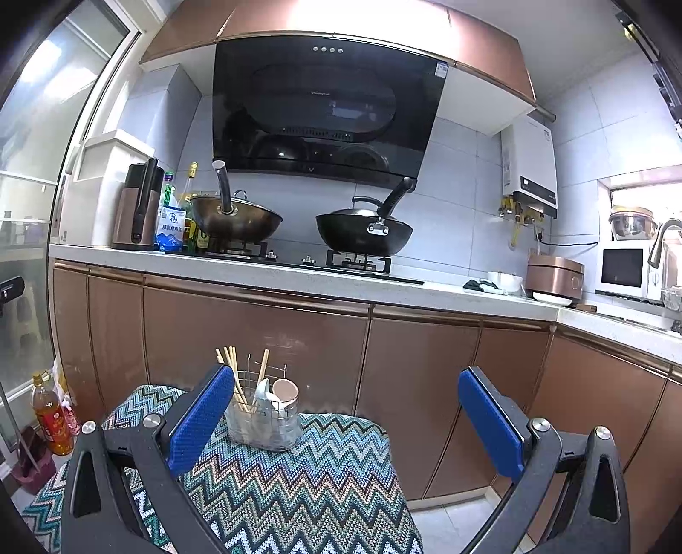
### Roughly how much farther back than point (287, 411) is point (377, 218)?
About 0.282 metres.

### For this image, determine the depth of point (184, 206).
About 0.810 metres.

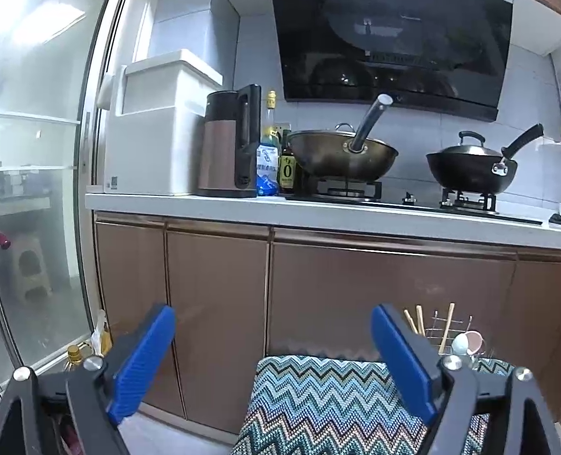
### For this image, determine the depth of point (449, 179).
About 0.731 metres.

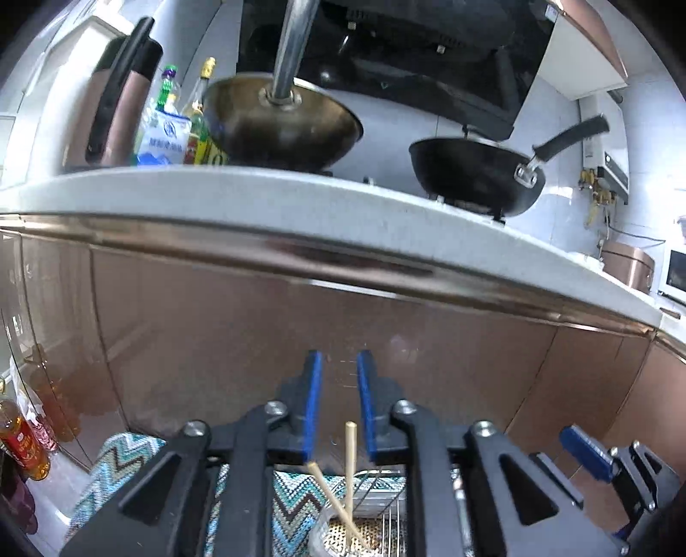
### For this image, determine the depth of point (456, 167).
About 0.418 metres.

